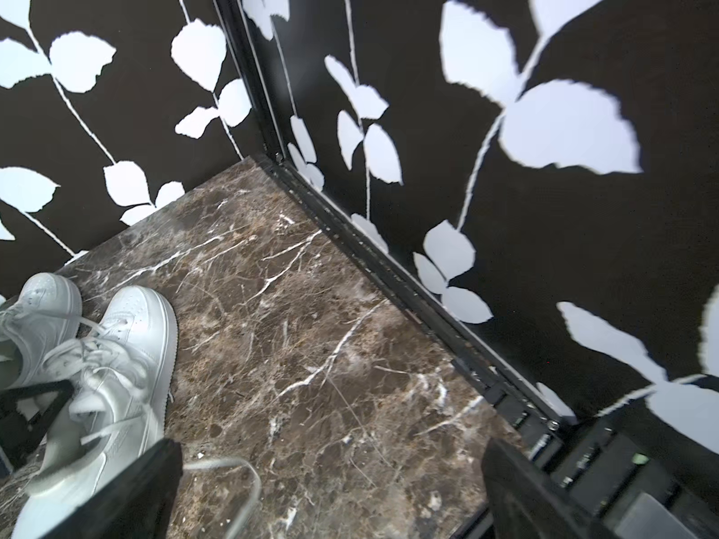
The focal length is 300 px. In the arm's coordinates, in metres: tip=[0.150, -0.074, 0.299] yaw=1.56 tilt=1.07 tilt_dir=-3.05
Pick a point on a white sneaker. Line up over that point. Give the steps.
White sneaker: pixel (117, 364)
Going straight down, the gripper lands at: (377, 483)
Gap right in the picture ≈ -0.304 m
Gap up in the picture ≈ 0.112 m
Picture right, in the arm's axes = (cos(yaw), sin(yaw)) = (cos(1.56), sin(1.56)) = (0.011, 1.000)
Picture up, in the arm's axes = (-sin(yaw), cos(yaw)) = (-1.000, 0.011)
Move = gap right × picture right + gap up × picture up = -0.304 × (0.011, 1.000) + 0.112 × (-1.000, 0.011) = (-0.115, -0.303) m
New position = tip + move = (0.150, -0.074) + (-0.115, -0.303) = (0.035, -0.377) m
Distance to move = √((-0.115)² + (-0.303)²) = 0.324 m
Already lined up (within 0.02 m)? 0.324 ≥ 0.02, so no
